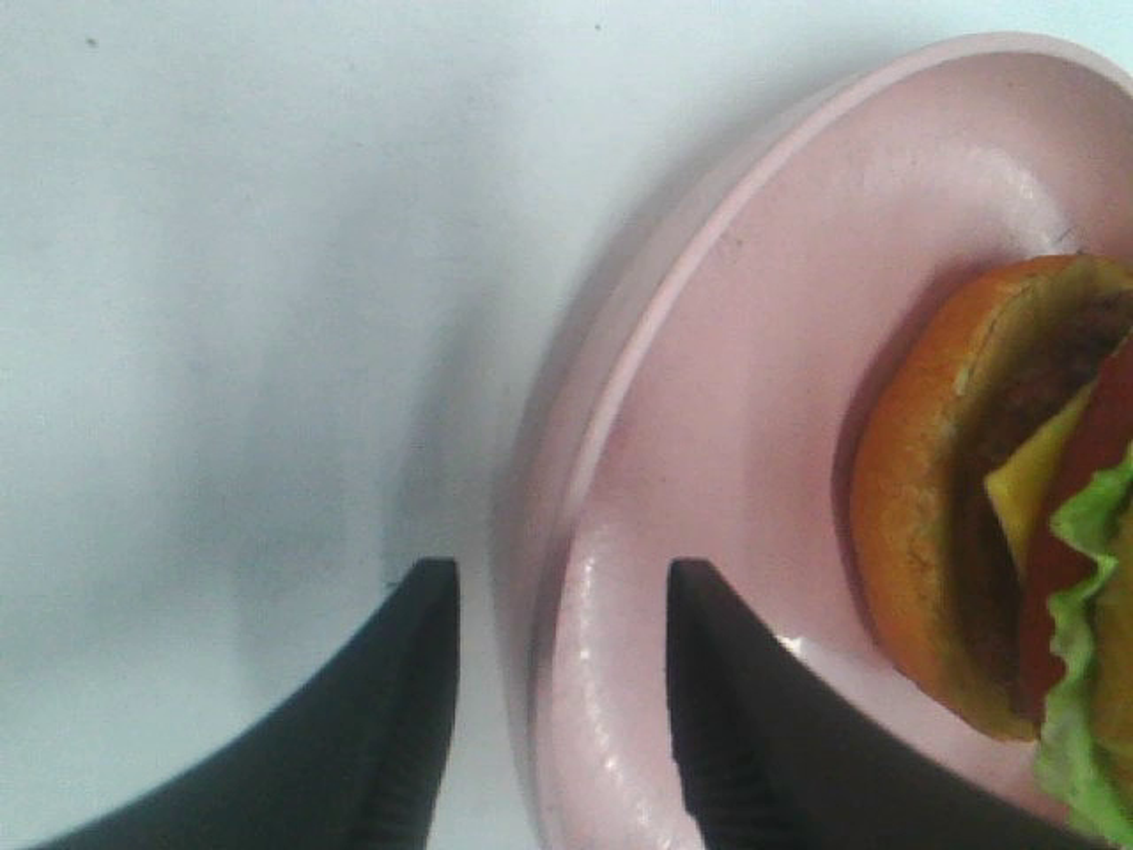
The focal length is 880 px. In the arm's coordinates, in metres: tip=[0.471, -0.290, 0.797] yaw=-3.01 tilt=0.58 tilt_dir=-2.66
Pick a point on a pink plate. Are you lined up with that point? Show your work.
Pink plate: at (762, 339)
Going straight down, the gripper lands at: (450, 540)
Error right in the picture ~ 0.068 m
Error up in the picture ~ 0.031 m
Picture right, in the arm's axes = (cos(yaw), sin(yaw)) = (cos(-3.01), sin(-3.01)) = (-0.991, -0.131)
Picture up, in the arm's axes = (-sin(yaw), cos(yaw)) = (0.131, -0.991)
Move = error right * picture right + error up * picture up = 0.068 * (-0.991, -0.131) + 0.031 * (0.131, -0.991) = (-0.063, -0.040) m
New position = tip + move = (0.471, -0.290) + (-0.063, -0.040) = (0.408, -0.330) m
Length of the move = sqrt((-0.063)**2 + (-0.040)**2) = 0.075 m
Lined up (within 0.02 m)? 0.075 >= 0.02, so no
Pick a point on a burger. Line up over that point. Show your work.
Burger: at (965, 514)
Going straight down, the gripper lands at: (450, 540)
Error right in the picture ~ 0.088 m
Error up in the picture ~ 0.000 m
Picture right, in the arm's axes = (cos(yaw), sin(yaw)) = (cos(-3.01), sin(-3.01)) = (-0.991, -0.131)
Picture up, in the arm's axes = (-sin(yaw), cos(yaw)) = (0.131, -0.991)
Move = error right * picture right + error up * picture up = 0.088 * (-0.991, -0.131) + 0.000 * (0.131, -0.991) = (-0.087, -0.012) m
New position = tip + move = (0.471, -0.290) + (-0.087, -0.012) = (0.384, -0.302) m
Length of the move = sqrt((-0.087)**2 + (-0.012)**2) = 0.088 m
Already lined up (within 0.02 m)? 0.088 >= 0.02, so no
